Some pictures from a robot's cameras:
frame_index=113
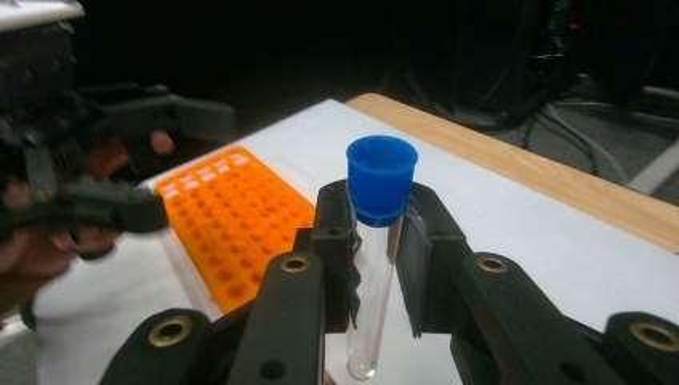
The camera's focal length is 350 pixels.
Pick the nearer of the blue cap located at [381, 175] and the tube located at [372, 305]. blue cap
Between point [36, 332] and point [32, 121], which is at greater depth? point [36, 332]
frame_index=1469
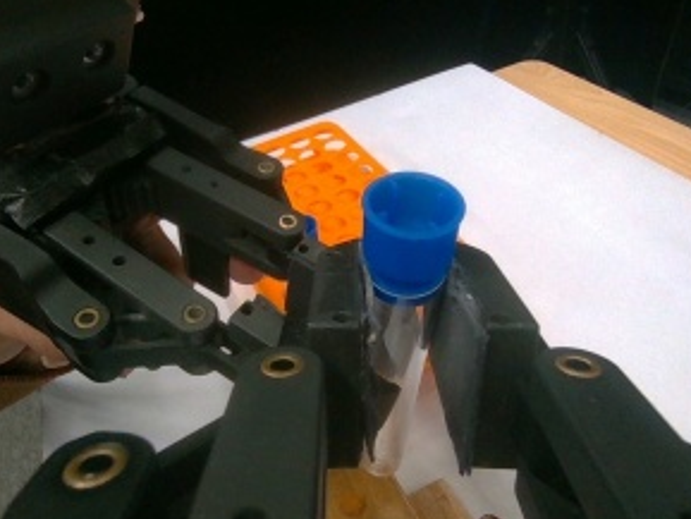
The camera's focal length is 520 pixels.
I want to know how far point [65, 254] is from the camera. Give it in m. 0.125
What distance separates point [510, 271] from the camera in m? 0.363
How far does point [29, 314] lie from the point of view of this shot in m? 0.125
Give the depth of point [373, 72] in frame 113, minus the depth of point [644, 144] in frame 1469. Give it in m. 1.112
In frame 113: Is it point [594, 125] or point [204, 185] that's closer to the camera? point [204, 185]
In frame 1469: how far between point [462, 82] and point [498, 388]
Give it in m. 0.559
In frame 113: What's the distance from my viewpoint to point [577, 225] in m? 0.353
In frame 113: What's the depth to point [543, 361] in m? 0.045
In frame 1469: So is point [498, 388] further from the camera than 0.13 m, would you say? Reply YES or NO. NO
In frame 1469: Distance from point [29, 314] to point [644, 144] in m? 0.520
